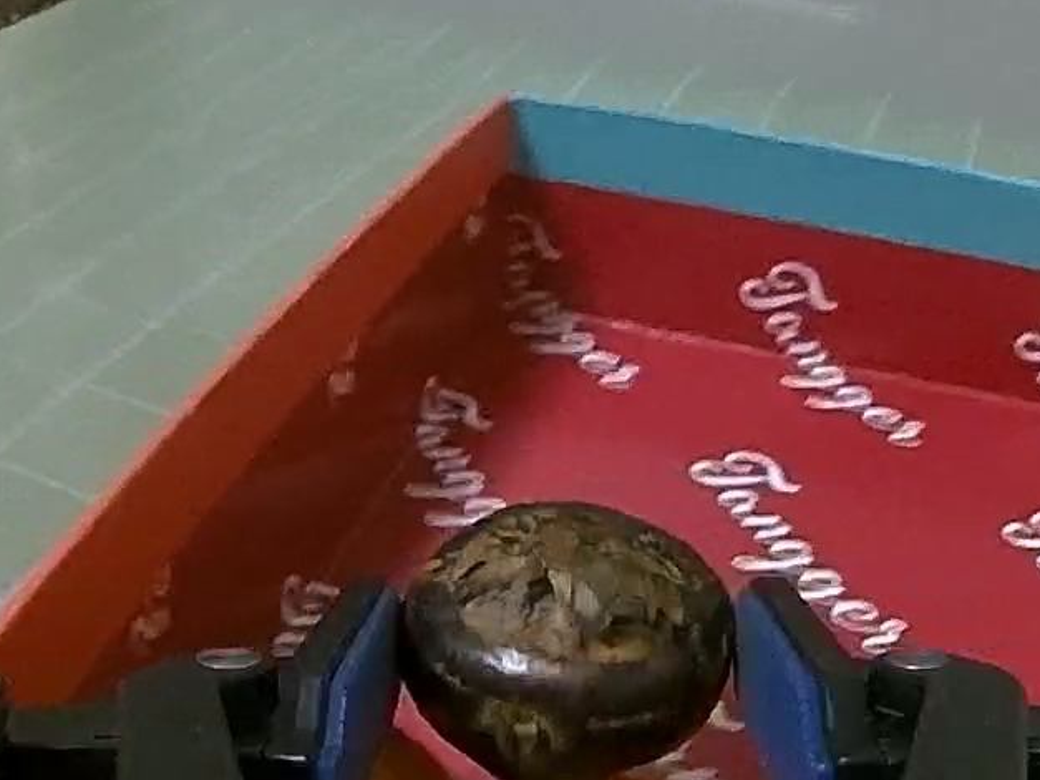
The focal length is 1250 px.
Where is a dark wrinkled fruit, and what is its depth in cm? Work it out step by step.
Position in the image: (568, 639)
Edges: (460, 535), (672, 747)
Apparent span = √((672 - 460)² + (747 - 535)²) = 300 px
Actual span ≈ 3.3 cm
Distance = focal length · actual span / apparent span = 1250 · 3.3 / 300 = 13.8 cm
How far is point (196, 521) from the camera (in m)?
0.18
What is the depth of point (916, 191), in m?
0.28
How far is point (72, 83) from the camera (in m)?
0.46
